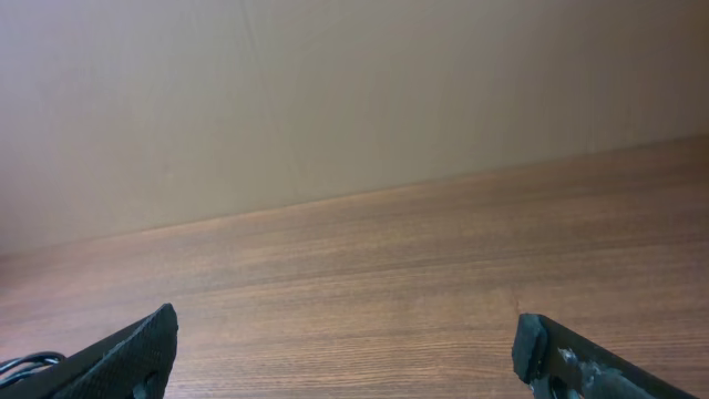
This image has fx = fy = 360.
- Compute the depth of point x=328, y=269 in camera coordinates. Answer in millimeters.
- 452 mm.
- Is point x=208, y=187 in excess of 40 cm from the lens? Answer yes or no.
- yes
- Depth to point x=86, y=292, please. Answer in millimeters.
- It's about 551 mm away.
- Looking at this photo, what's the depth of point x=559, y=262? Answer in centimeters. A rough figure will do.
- The camera is 37 cm from point x=559, y=262.
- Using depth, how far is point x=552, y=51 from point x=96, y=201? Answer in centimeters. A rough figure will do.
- ~86 cm
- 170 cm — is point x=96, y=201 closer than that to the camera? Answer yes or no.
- yes
